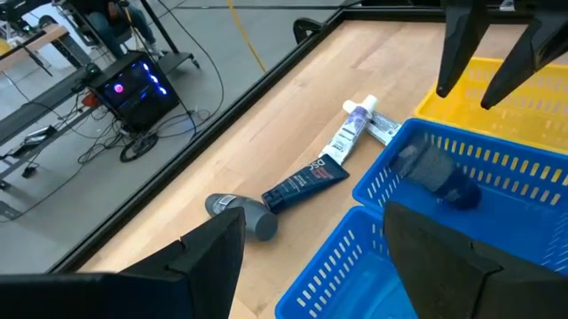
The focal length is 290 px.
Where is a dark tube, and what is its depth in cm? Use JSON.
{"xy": [324, 172], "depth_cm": 34.6}
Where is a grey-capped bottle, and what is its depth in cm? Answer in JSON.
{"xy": [261, 220], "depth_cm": 29.4}
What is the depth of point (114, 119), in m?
2.739
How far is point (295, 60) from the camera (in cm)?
55.7
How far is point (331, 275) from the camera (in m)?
0.247
